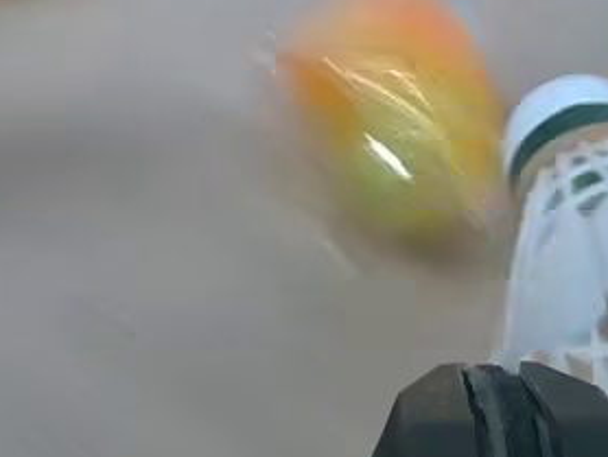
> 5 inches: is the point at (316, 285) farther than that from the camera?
yes
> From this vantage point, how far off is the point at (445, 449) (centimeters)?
7 centimeters or so.
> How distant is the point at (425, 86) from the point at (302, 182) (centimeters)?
5 centimeters or so.
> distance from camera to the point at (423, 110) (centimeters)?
26 centimeters from the camera.
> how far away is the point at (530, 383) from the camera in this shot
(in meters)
I'd estimate 0.08 meters.
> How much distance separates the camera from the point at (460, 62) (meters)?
Roughly 0.27 meters.
